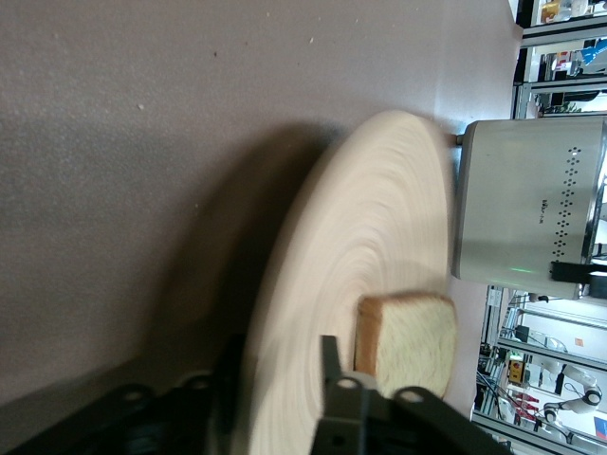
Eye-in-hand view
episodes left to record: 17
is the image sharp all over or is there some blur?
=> There's some blur, most obvious on the dark gripper parts close to the camera.
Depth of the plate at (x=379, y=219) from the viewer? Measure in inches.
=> 10.1 inches.
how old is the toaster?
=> Can't tell its age from a photo.
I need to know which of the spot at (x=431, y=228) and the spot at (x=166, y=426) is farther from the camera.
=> The spot at (x=431, y=228), by depth.
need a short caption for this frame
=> A robot gripper next to a slice of bread on a round wooden board, with a toaster nearby.
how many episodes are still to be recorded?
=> 17 episodes are left to record.
